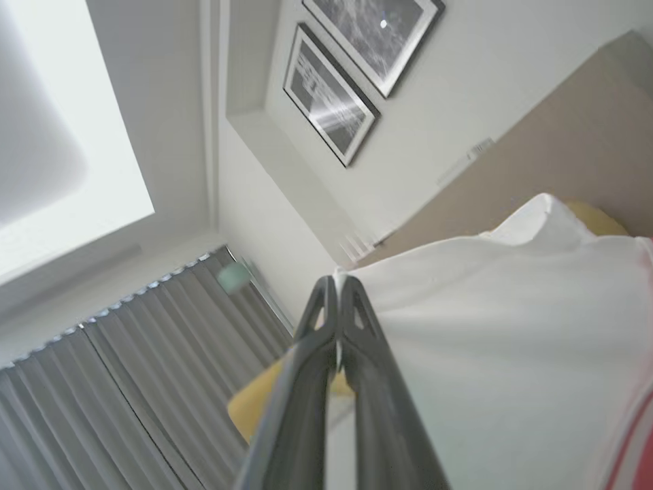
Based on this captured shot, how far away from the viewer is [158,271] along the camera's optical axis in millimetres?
3398

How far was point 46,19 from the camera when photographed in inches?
53.81

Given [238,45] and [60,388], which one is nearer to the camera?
[238,45]

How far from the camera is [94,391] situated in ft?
9.46

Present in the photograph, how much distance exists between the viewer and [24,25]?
1341 millimetres

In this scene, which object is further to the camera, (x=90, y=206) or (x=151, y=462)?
(x=151, y=462)

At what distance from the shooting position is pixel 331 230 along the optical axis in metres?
2.03

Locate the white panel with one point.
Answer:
(480, 327)

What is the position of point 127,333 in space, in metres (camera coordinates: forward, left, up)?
(3.142, 1.892, -0.840)

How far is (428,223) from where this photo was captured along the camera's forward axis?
4.145 feet

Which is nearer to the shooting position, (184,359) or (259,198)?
(259,198)

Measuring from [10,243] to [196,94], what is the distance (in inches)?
67.28

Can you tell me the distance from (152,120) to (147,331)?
2062 millimetres

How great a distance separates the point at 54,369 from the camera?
2866 millimetres

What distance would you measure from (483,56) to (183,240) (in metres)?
3.28

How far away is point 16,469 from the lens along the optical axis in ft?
8.24

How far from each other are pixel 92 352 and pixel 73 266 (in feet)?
2.73

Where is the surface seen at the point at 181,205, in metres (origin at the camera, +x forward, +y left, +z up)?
(3.058, 1.309, 0.355)
